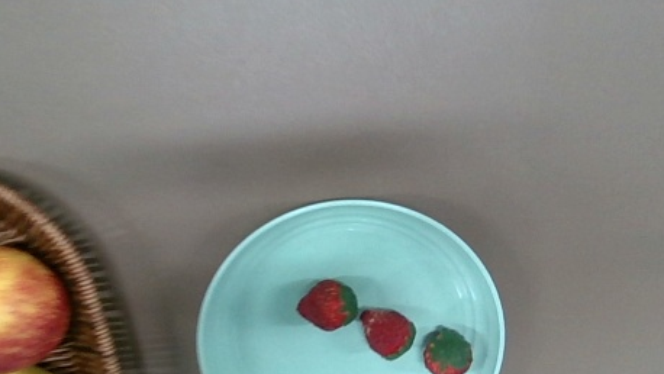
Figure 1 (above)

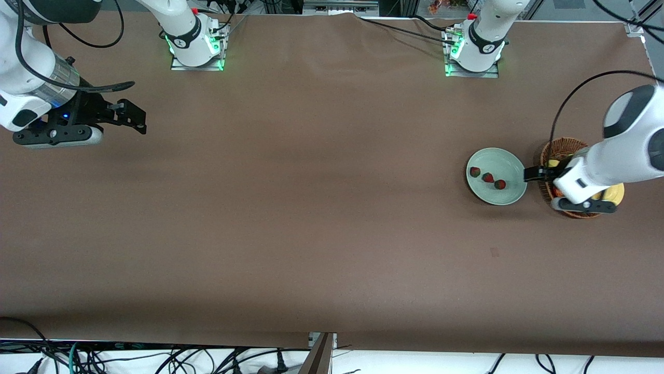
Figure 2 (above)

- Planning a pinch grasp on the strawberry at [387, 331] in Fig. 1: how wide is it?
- 3.2 cm
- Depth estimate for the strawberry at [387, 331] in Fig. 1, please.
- 35.2 cm
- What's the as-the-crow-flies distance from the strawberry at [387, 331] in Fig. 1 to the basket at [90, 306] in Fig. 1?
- 18.5 cm
